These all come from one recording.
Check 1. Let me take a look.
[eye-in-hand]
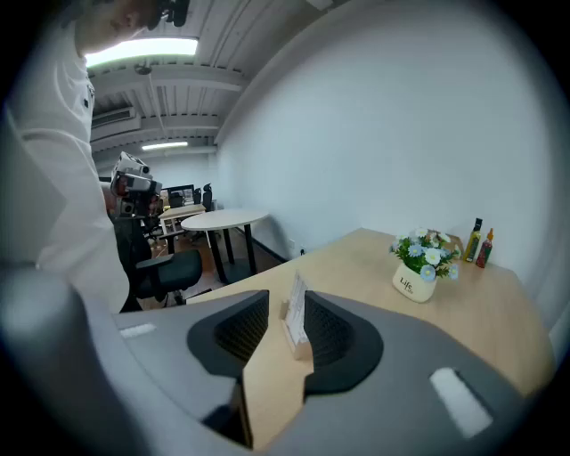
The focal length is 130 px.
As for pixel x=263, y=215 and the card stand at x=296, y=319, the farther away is pixel x=263, y=215.
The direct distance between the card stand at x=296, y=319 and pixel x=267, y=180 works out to 1.72 m.
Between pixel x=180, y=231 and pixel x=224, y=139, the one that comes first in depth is pixel x=180, y=231.
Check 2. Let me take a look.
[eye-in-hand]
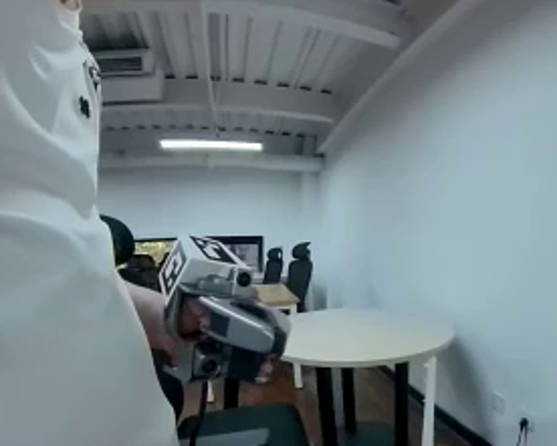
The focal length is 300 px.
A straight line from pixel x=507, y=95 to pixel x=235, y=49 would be 2.77 m long.
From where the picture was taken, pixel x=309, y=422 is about 1.86 m away.
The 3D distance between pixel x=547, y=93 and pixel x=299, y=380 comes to 2.66 m.
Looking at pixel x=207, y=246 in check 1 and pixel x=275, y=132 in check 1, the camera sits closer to pixel x=275, y=132 in check 1.
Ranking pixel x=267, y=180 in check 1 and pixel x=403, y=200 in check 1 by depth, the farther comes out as pixel x=267, y=180 in check 1.
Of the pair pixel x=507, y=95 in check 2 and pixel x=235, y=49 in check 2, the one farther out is pixel x=235, y=49 in check 2.
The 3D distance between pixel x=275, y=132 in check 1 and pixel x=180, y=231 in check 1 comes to 1.45 m.
